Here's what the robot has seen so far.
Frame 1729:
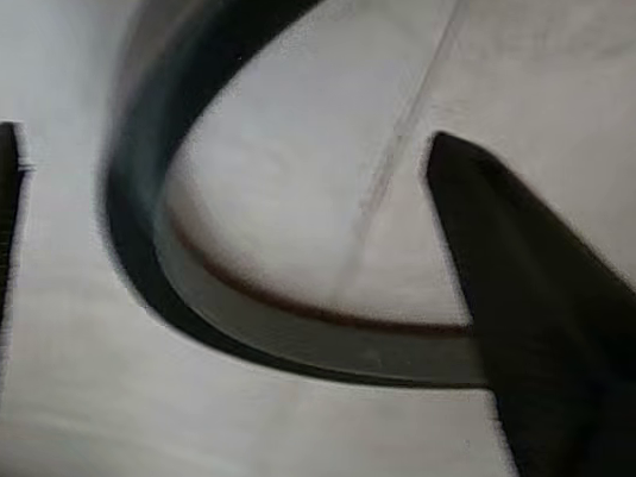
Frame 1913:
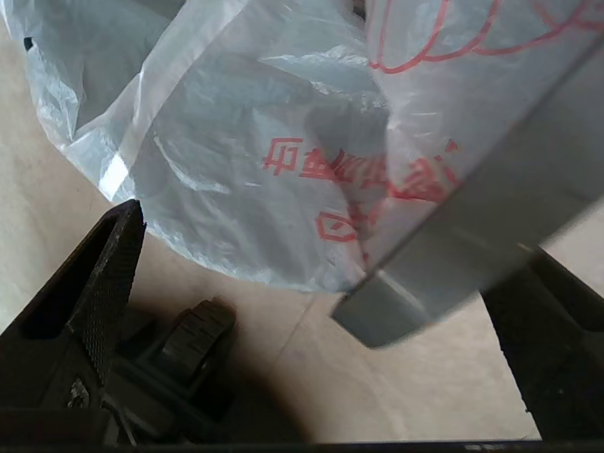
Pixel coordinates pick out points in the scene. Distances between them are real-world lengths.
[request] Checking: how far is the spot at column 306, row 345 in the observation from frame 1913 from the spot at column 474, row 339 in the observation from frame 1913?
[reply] 21.9 centimetres
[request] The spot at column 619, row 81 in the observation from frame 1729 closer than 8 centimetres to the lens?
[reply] no
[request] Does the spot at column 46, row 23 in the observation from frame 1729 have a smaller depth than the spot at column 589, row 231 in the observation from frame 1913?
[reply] yes
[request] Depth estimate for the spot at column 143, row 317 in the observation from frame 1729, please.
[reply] 26.1 centimetres
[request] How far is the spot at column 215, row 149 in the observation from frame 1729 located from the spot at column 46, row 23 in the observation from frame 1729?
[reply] 5.4 centimetres
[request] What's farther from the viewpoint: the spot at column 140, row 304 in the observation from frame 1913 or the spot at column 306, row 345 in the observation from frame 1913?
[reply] the spot at column 140, row 304 in the observation from frame 1913
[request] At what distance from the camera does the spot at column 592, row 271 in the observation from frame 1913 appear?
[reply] 39.9 centimetres
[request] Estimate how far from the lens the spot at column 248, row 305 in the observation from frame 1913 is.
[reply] 58.8 centimetres
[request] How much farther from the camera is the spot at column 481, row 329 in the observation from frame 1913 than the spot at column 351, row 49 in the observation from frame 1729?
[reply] 32.3 centimetres
